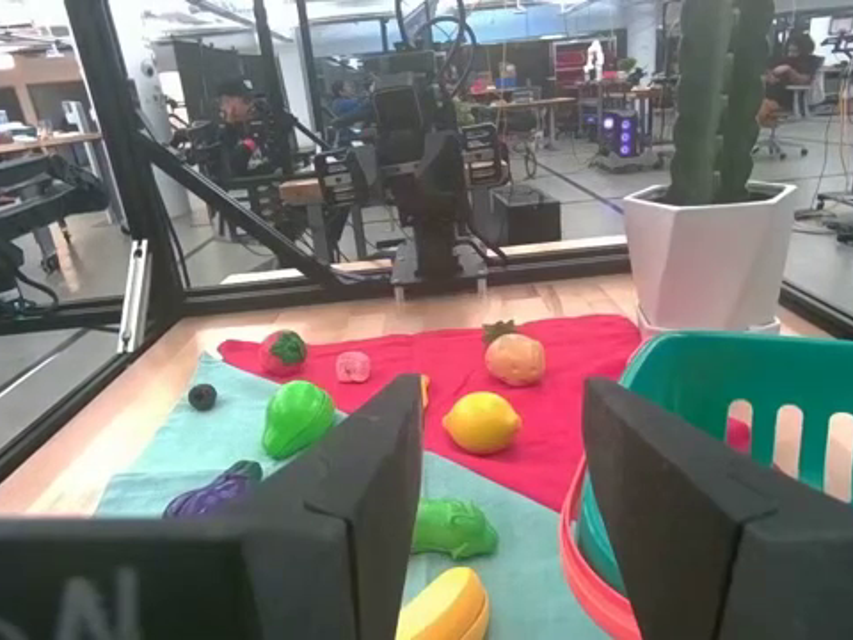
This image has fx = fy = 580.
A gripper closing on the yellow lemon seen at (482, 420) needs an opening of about 4.7 cm.
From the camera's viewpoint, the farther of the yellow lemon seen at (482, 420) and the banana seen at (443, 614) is the yellow lemon.
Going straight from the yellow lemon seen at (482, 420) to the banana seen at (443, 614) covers 16.0 cm.
